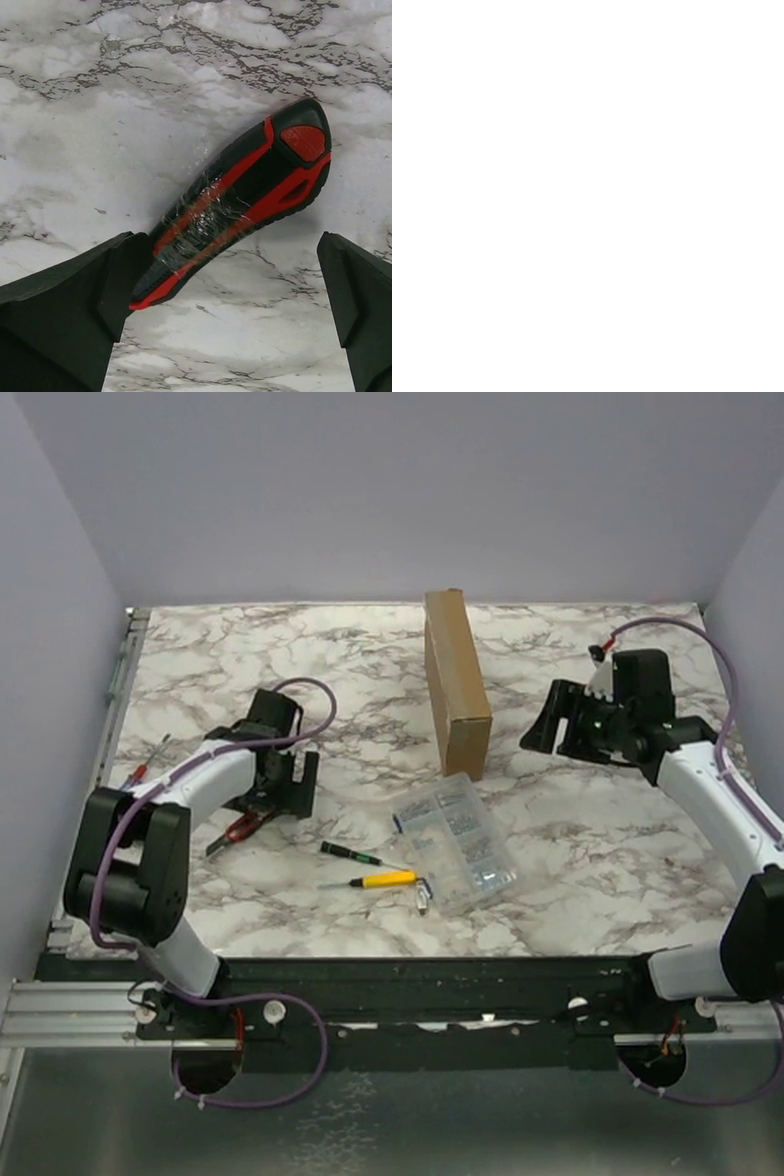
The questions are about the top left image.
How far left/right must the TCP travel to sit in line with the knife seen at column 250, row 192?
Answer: 0.009 m to the right
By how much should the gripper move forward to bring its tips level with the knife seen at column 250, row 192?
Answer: 0.007 m
